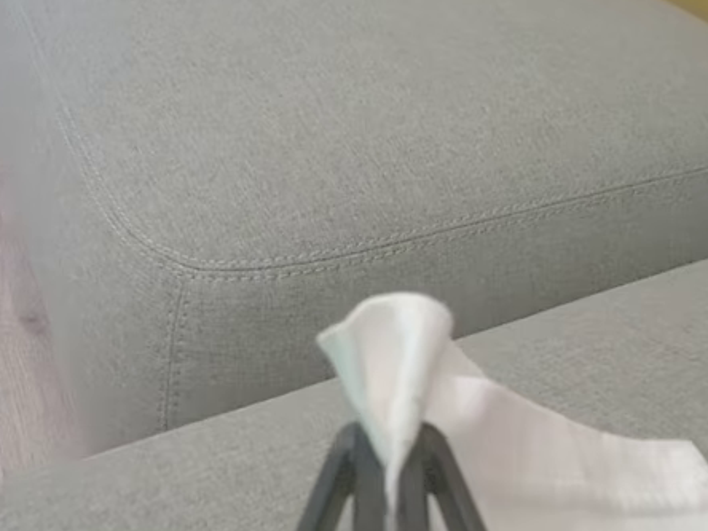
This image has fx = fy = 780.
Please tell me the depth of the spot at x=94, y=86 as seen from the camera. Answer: Around 0.520 metres.
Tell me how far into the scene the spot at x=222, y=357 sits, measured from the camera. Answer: Around 0.388 metres.
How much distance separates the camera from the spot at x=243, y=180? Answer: Around 0.422 metres.
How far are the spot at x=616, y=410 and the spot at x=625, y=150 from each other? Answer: Around 0.266 metres.
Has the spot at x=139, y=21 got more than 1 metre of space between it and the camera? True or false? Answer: False.
